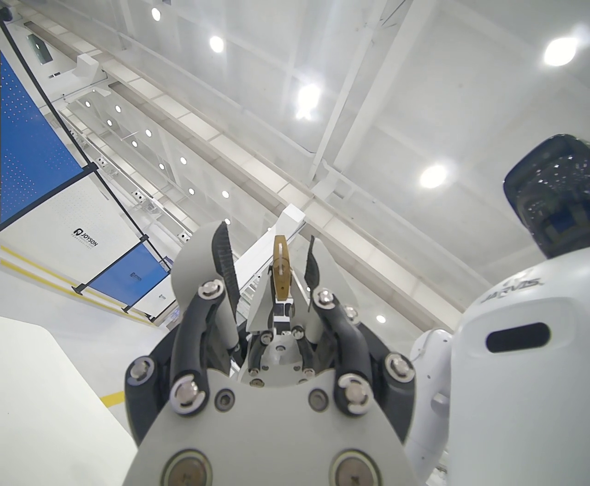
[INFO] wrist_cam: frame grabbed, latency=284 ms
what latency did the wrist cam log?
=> 284 ms
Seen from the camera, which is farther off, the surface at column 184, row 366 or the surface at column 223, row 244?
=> the surface at column 223, row 244
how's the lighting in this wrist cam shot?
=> bright, from overhead lights
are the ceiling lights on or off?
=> on
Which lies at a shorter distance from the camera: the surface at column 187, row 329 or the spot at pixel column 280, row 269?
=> the surface at column 187, row 329
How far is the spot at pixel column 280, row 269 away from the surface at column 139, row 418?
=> about 0.110m
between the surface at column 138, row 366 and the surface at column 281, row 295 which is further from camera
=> the surface at column 281, row 295
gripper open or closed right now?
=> The gripper is partly open, with a gap between its fingers.
